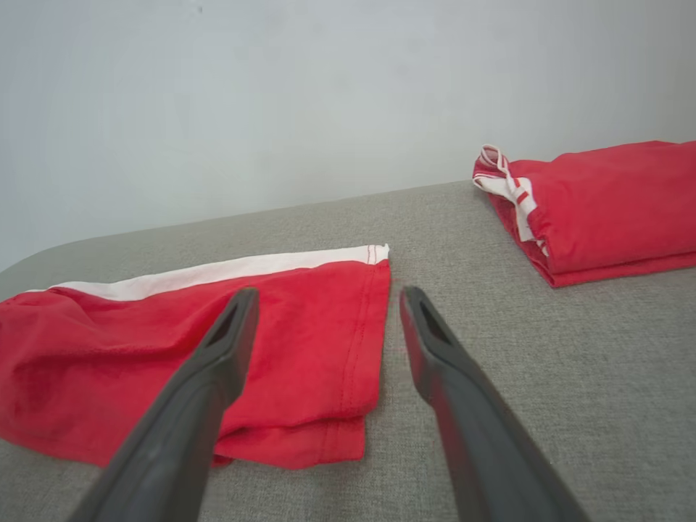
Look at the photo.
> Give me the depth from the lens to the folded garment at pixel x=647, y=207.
Somewhere near 19.6 cm.
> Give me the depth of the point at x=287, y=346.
Somewhere near 19.0 cm.
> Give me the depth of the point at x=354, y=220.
Somewhere near 29.3 cm.
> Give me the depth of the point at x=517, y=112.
Somewhere near 43.3 cm.
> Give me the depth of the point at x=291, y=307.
Somewhere near 20.7 cm.
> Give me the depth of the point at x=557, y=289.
Somewhere near 19.6 cm.
